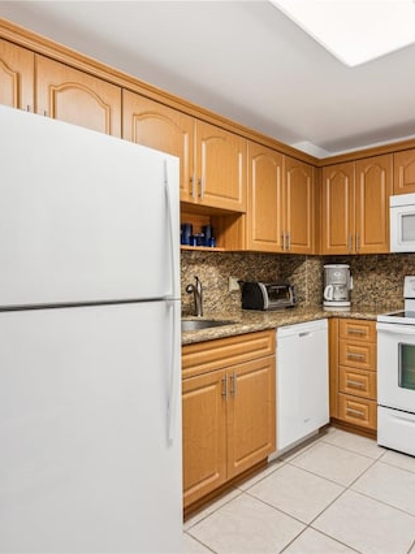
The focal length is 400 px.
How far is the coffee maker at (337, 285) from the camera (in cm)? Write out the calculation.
Edge pixels: (337, 263), (337, 307)
Real size ≈ 34.9 cm
Size in pixels = 307 - 263 = 44 px
Depth = focal length × real size / size in pixels = 400 × 34.9 / 44 = 317.3 cm
